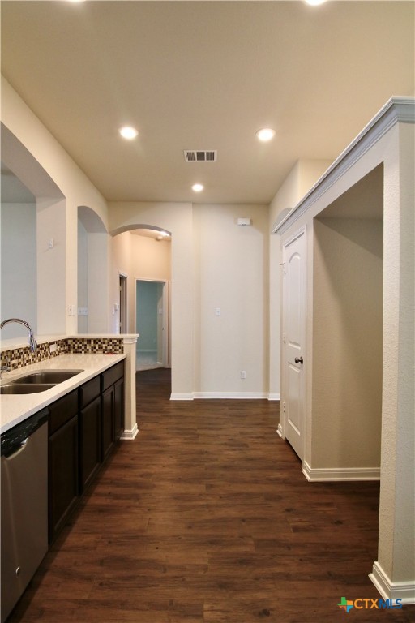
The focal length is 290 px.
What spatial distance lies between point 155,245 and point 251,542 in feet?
20.9

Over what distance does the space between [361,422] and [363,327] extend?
0.76 metres

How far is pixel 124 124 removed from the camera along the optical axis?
8.73 feet

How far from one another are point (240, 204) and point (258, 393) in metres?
3.05

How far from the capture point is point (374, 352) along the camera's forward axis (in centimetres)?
237

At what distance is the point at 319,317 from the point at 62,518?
216cm

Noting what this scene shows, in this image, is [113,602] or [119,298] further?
[119,298]

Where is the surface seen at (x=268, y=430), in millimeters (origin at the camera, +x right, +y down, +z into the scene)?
(706, 1370, 3396)

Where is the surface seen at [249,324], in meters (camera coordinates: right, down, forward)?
(0.67, 0.20, 4.75)

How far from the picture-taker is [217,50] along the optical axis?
6.30 ft

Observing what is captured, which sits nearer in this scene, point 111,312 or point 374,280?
point 374,280

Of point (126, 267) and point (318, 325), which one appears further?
point (126, 267)

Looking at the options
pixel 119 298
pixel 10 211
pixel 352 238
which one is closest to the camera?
pixel 352 238

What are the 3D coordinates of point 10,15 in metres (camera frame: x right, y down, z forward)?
(-1.14, -1.71, 1.70)

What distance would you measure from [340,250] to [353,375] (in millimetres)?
1007

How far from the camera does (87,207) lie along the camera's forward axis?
376 cm

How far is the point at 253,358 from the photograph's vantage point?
187 inches

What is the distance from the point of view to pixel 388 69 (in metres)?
2.06

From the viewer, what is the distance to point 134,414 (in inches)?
127

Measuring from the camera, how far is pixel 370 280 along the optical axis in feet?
7.71

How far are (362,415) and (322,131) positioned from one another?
2.55 metres

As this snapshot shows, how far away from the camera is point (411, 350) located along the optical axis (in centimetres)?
134

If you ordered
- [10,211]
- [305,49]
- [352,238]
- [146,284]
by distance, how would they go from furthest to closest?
[146,284], [10,211], [352,238], [305,49]
